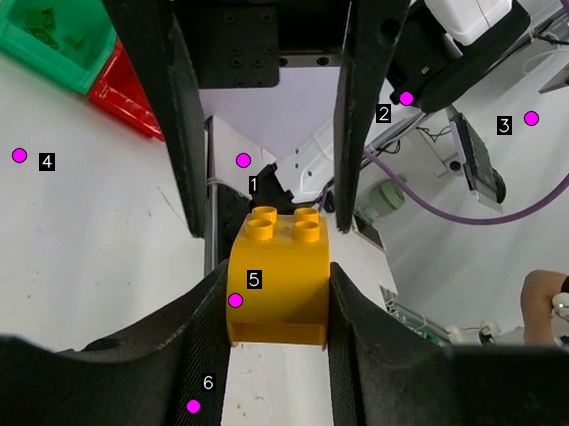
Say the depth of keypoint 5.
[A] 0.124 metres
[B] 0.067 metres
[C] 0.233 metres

[A]

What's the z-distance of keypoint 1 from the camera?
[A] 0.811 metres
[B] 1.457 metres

[A]

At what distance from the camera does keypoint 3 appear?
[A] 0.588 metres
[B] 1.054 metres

[B]

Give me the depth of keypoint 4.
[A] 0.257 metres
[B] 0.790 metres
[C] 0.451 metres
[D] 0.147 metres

[C]

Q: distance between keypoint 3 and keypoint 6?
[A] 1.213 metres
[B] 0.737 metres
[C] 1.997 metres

[A]

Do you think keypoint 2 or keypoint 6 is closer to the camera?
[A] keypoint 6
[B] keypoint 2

[A]

